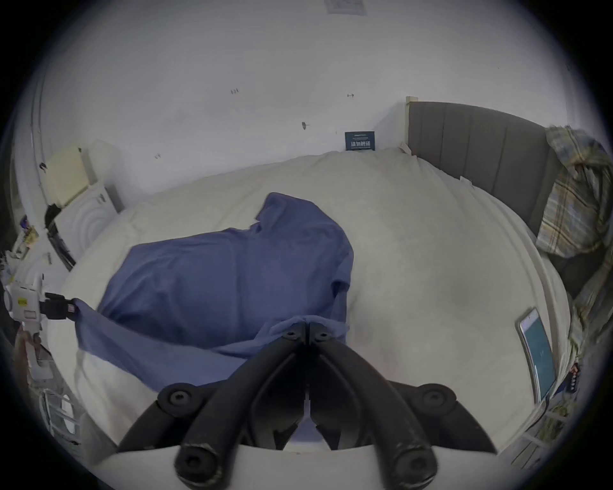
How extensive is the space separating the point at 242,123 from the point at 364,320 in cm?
105.8

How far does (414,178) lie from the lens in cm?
50.4

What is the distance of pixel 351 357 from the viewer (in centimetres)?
7.0

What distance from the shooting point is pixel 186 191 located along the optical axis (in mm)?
771

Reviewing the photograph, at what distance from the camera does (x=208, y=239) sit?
0.38 metres

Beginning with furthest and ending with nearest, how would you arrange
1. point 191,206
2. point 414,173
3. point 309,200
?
point 191,206 → point 414,173 → point 309,200

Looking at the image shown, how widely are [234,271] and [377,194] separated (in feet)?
1.30

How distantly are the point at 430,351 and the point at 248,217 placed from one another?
45.8 cm

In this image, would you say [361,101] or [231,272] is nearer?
[231,272]

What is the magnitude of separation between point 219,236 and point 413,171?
66.4 cm

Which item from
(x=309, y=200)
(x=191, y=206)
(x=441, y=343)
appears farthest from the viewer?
(x=191, y=206)

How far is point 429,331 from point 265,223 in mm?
348

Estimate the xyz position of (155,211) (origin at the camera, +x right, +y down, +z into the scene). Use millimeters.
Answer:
(-695, -154, 635)

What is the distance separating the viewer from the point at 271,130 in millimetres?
851

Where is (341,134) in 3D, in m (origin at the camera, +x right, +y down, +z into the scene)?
(0.195, -0.616, 0.879)

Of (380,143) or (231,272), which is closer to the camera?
(231,272)

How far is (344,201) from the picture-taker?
44.4 centimetres

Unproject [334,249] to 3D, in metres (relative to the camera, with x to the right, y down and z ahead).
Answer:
(0.045, 0.006, 0.289)

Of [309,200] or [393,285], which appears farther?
[309,200]

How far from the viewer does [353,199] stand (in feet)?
1.46

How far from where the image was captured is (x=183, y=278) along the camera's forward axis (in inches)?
11.30

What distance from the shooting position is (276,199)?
421 mm

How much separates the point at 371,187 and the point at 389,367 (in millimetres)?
459
